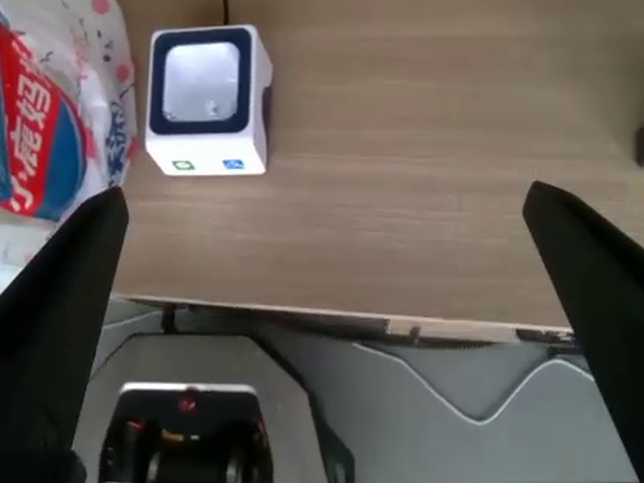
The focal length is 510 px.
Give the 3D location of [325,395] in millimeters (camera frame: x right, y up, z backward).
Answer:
(6, -326, -1083)

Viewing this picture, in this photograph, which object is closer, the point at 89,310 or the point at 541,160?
the point at 89,310

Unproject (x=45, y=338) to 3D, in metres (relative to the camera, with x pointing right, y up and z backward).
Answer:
(-0.046, -0.016, -0.080)

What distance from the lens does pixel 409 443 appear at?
104.8cm

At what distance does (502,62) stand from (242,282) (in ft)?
0.952

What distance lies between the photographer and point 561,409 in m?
1.041

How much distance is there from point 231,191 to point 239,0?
7.82 inches

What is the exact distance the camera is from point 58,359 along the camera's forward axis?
8.4cm

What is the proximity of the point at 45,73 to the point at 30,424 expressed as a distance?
377mm

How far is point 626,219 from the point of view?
40.4 centimetres

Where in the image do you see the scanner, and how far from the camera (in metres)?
(205,98), 0.391 metres

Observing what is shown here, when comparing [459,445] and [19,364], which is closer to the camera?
[19,364]

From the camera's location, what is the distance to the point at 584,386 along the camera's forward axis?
3.453 ft

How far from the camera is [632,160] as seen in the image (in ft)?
1.356

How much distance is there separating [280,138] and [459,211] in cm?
16.2

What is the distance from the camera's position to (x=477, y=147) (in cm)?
42.4

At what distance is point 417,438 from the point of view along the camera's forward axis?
1.049 metres

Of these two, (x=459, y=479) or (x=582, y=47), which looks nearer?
(x=582, y=47)
